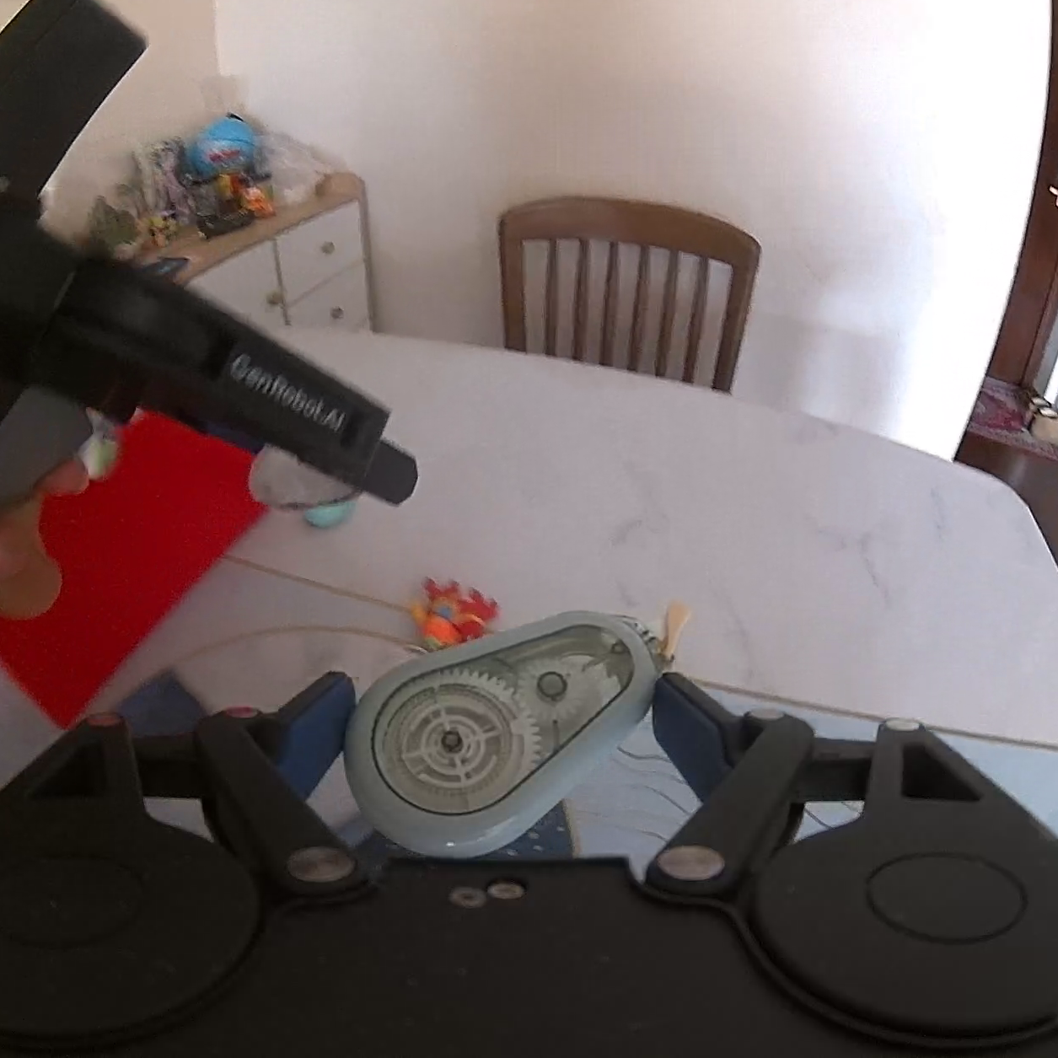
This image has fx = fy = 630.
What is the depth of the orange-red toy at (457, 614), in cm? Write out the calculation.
Actual size: about 4.3 cm
Edges: (412, 614), (498, 614)
Size in pixels = 498 - 412 = 86 px
Depth = focal length * actual size / size in pixels = 630 * 4.3 / 86 = 31.5 cm
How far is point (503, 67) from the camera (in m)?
0.886
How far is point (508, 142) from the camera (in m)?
0.981
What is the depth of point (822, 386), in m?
1.104
